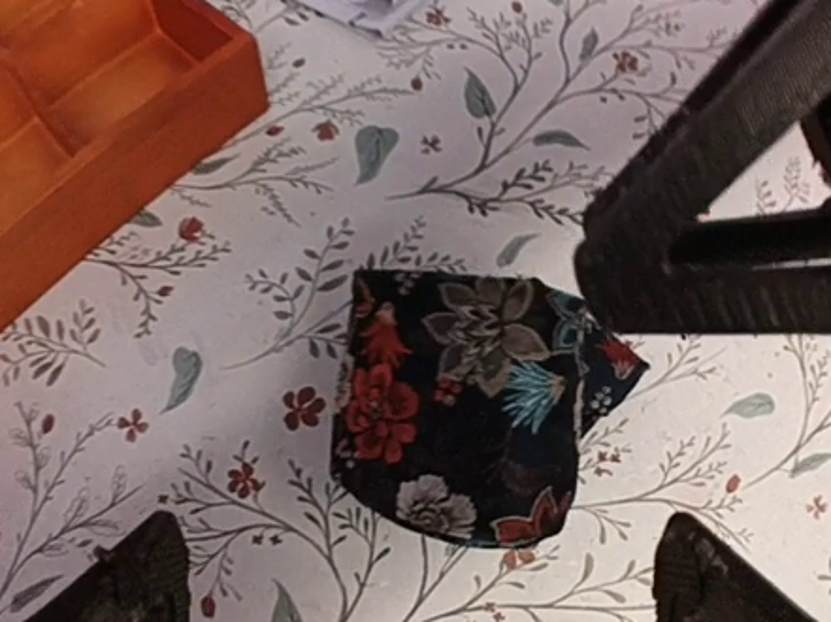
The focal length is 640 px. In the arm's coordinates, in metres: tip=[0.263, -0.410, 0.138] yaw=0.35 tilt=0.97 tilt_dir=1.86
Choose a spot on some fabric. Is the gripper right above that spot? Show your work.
Fabric: pixel (473, 381)
Spot straight below the gripper: (393, 557)
Gap right in the image ≈ 0.017 m
Gap up in the image ≈ 0.043 m
Image right, in the arm's axes = (cos(yaw), sin(yaw)) = (cos(0.35), sin(0.35)) = (0.939, 0.343)
Image up, in the arm's axes = (-sin(yaw), cos(yaw)) = (-0.343, 0.939)
Move = gap right × image right + gap up × image up = 0.017 × (0.939, 0.343) + 0.043 × (-0.343, 0.939) = (0.001, 0.046) m
New position = tip + move = (0.263, -0.410) + (0.001, 0.046) = (0.264, -0.364) m
Distance to move = √(0.001² + 0.046²) = 0.046 m
Lined up (within 0.02 m)? 0.046 ≥ 0.02, so no
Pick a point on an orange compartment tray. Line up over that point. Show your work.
Orange compartment tray: pixel (25, 80)
Spot straight below the gripper: (393, 557)
Gap right in the image ≈ -0.174 m
Gap up in the image ≈ 0.180 m
Image right, in the arm's axes = (cos(yaw), sin(yaw)) = (cos(0.35), sin(0.35)) = (0.939, 0.343)
Image up, in the arm's axes = (-sin(yaw), cos(yaw)) = (-0.343, 0.939)
Move = gap right × image right + gap up × image up = -0.174 × (0.939, 0.343) + 0.180 × (-0.343, 0.939) = (-0.225, 0.109) m
New position = tip + move = (0.263, -0.410) + (-0.225, 0.109) = (0.038, -0.301) m
Distance to move = √((-0.225)² + 0.109²) = 0.250 m
Already lined up (within 0.02 m)? 0.250 ≥ 0.02, so no
